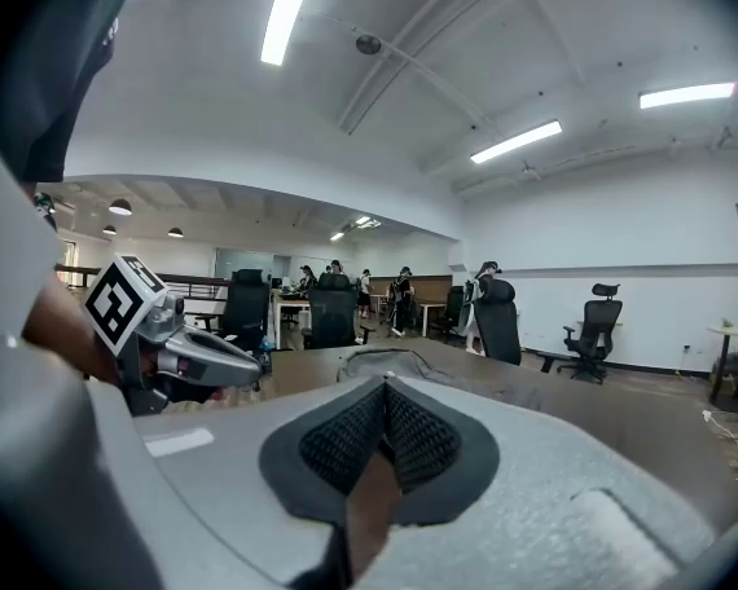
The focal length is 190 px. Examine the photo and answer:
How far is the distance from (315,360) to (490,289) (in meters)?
1.07

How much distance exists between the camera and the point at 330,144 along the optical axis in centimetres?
233.3

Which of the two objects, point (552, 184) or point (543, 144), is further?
point (552, 184)

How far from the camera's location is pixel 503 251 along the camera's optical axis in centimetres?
298.0

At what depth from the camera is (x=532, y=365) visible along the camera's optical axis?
218.1 cm

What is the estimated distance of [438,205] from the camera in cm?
328.6

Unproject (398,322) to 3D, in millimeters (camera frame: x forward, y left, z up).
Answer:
(4272, -639, -621)

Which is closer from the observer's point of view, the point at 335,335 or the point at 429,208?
the point at 335,335

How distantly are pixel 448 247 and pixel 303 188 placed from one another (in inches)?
122.13

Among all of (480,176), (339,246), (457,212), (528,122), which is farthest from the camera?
(339,246)

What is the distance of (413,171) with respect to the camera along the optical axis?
118.72 inches

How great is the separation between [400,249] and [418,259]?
638 millimetres

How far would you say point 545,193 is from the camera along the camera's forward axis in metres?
2.21

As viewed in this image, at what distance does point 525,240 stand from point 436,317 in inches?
90.73

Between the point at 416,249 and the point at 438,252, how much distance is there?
29.74 inches

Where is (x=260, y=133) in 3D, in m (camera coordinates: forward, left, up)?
(1.895, 1.443, 2.032)

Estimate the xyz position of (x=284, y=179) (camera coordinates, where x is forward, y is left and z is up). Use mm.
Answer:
(2121, 1083, 1422)

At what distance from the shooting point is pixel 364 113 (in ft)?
6.31

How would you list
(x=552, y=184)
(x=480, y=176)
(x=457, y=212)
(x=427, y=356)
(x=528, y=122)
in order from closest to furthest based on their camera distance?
(x=427, y=356) → (x=528, y=122) → (x=552, y=184) → (x=480, y=176) → (x=457, y=212)

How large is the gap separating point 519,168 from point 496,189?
646 millimetres

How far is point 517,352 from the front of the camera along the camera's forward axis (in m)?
1.13

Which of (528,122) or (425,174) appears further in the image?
(425,174)

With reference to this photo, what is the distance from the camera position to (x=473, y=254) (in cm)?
352.0
